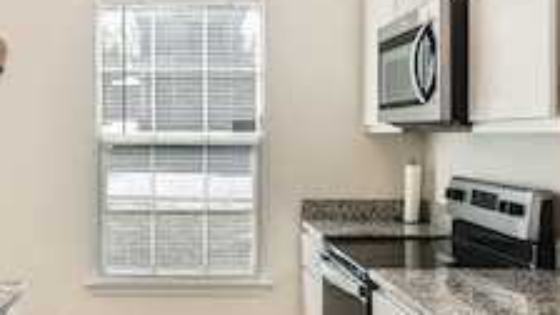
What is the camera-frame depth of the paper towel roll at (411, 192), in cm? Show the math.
Edges: (414, 160), (411, 224)
Physical size across the line of sight: about 32.9 cm
Apparent size = sqrt((414 - 411)^2 + (224 - 160)^2) = 64 px
Focal length: about 730 px
Distance = focal length * physical size / apparent size = 730 * 32.9 / 64 = 375.3 cm
